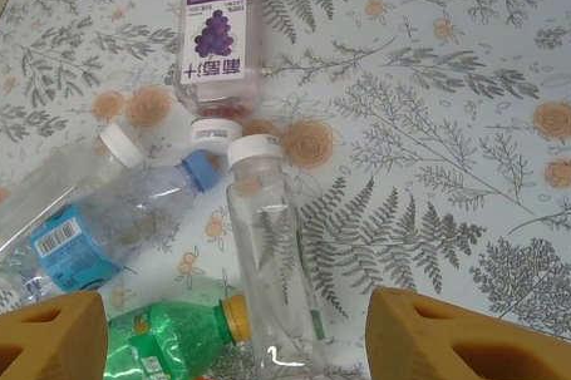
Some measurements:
If the hand sits mid-frame, which side of it, right or left, has less room to spare because of the green bottle at (163, 345)? Left.
In the camera image, which side of the green bottle at (163, 345), right or left, is the one nearer the gripper? Right.
